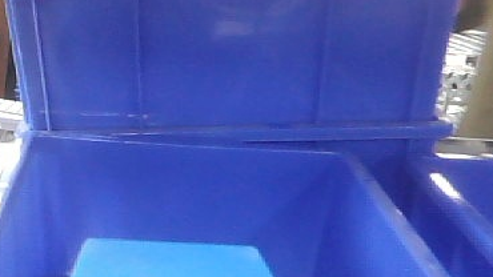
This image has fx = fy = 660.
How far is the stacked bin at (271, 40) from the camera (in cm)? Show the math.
Physical size ≈ 43.5 cm
Edges: (10, 39), (446, 42)
Size in pixels = √((446 - 10)² + (42 - 39)²) = 436 px
Distance from the camera = focal length · physical size / size in pixels = 660 · 43.5 / 436 = 65.8 cm
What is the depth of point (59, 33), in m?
0.665
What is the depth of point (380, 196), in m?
0.603
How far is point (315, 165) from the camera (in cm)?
69.7
